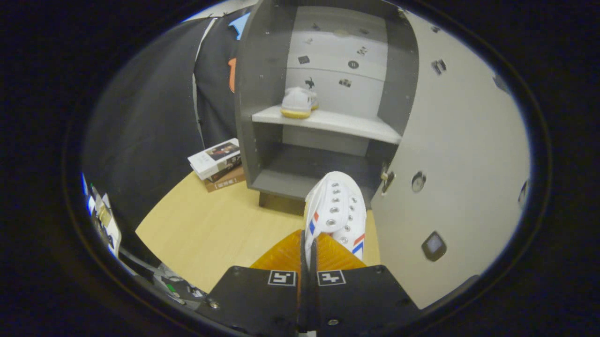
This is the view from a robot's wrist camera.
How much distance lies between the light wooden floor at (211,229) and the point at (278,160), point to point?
35.9 centimetres
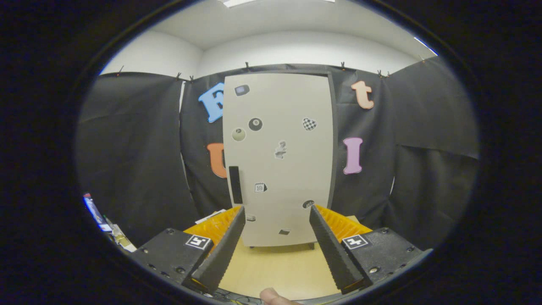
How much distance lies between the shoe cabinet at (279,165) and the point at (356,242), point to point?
34.7 centimetres
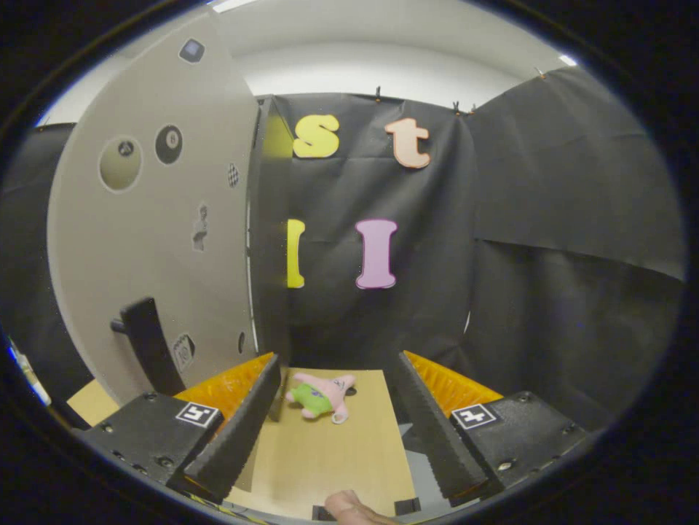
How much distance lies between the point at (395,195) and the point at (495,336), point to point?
75.4 centimetres
